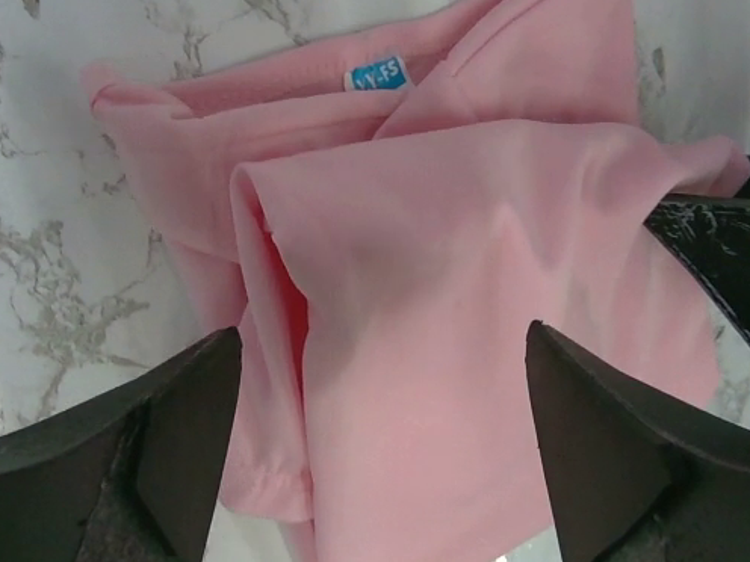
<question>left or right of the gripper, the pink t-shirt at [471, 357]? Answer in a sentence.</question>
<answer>Relative to the gripper, the pink t-shirt at [471, 357] is on the right.</answer>
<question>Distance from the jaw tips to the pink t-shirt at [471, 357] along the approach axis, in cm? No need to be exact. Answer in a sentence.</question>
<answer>The approach depth from the fingertips to the pink t-shirt at [471, 357] is about 2 centimeters.</answer>
